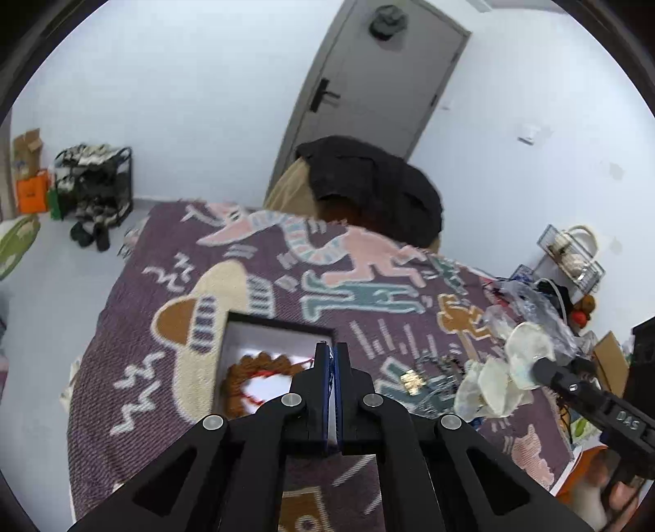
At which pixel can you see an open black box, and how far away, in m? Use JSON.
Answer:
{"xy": [262, 327], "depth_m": 0.227}

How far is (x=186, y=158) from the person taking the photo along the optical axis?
1276mm

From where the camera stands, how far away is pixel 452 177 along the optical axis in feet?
4.04

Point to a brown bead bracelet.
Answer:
[262,368]

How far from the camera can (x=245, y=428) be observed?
6.7 cm

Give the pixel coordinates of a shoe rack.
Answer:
(96, 188)

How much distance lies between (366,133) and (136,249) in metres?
1.59

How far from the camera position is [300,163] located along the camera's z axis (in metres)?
0.60

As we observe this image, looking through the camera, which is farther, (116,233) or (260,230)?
(116,233)

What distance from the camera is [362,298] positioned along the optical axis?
38.5 centimetres

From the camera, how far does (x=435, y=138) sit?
4.454 feet

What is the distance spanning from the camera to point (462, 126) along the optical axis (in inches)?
44.52

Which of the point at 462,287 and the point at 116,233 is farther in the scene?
the point at 116,233

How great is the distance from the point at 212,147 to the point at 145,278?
1426mm

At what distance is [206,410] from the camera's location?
0.19 metres

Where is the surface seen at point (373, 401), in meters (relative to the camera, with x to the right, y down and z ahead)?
(0.015, 0.039, 0.077)

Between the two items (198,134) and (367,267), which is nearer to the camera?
(367,267)

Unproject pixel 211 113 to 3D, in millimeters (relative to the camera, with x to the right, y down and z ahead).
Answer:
(-704, -1017, 1126)

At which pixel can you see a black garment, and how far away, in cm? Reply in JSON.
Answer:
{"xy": [369, 188], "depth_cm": 63.3}

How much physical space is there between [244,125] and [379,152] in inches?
41.36

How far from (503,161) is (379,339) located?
1.18 metres
